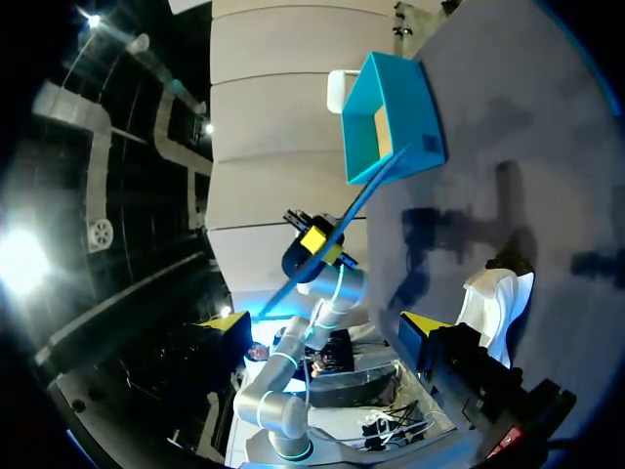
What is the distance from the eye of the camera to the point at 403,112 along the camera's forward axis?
0.35 metres

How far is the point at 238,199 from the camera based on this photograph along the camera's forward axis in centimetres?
164.6

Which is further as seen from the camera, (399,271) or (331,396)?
(331,396)

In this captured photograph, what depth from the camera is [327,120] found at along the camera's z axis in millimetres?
1695

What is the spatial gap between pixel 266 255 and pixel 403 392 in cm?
235.9

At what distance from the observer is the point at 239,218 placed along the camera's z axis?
5.303 ft

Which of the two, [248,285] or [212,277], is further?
[212,277]

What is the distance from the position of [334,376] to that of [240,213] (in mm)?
2134

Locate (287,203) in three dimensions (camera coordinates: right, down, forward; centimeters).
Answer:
(-32.2, -30.8, 169.1)

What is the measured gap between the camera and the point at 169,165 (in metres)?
3.64

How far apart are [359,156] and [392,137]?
374mm

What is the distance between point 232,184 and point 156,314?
12.581ft

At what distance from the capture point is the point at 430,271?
0.49 m

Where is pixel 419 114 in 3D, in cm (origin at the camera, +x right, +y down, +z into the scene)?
(20.7, -27.7, 35.9)

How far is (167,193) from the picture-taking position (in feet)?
12.18

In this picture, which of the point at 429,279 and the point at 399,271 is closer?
the point at 429,279

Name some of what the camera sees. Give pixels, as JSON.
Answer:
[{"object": "insole", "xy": [491, 305]}]

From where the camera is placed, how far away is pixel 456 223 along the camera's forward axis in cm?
37.9
